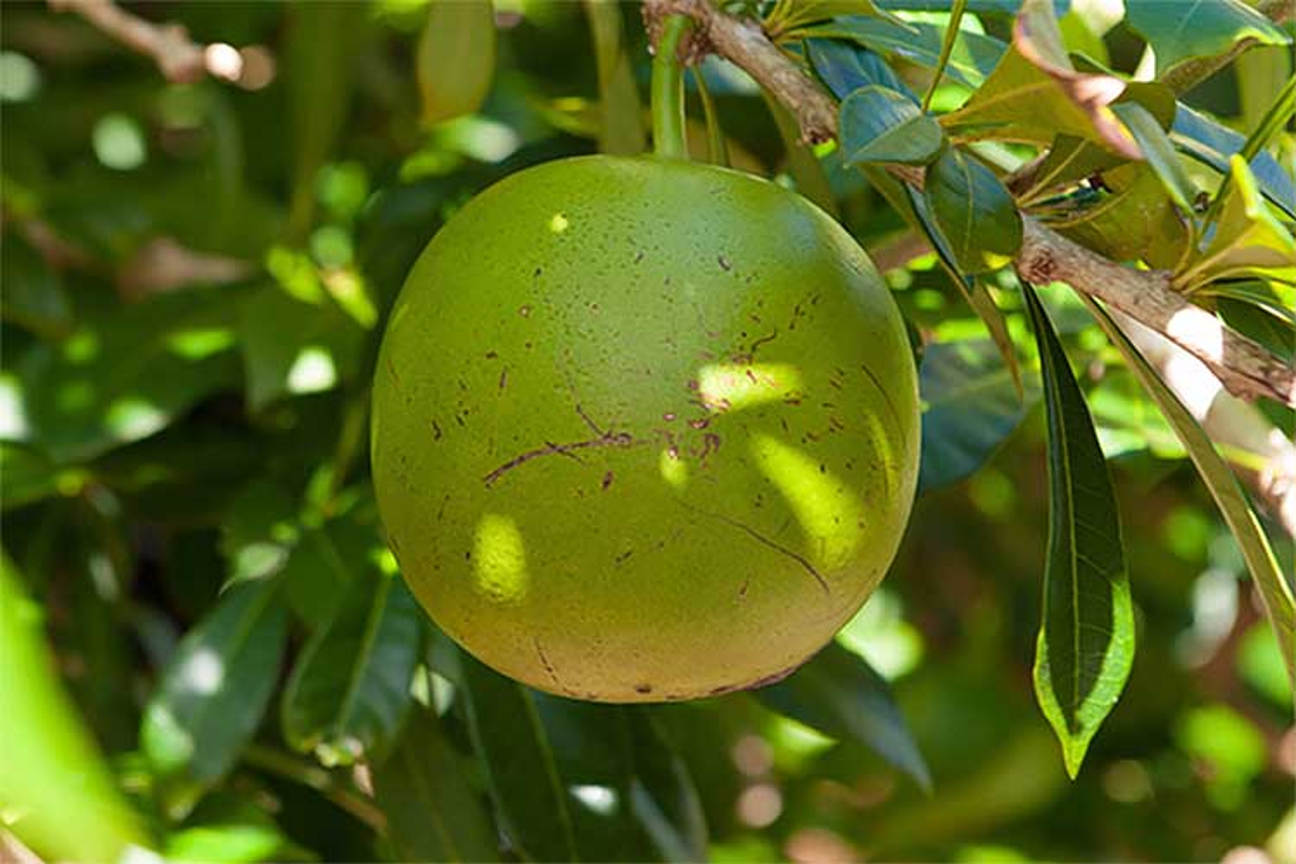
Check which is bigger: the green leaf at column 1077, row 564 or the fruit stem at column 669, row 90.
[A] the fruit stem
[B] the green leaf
B

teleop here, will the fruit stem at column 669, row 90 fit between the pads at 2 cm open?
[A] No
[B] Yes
B

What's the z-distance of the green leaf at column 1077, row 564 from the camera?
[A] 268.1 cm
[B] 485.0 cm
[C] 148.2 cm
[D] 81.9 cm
D

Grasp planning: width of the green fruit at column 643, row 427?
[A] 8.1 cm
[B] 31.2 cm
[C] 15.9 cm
C

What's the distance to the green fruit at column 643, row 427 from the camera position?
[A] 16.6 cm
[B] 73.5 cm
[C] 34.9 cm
B

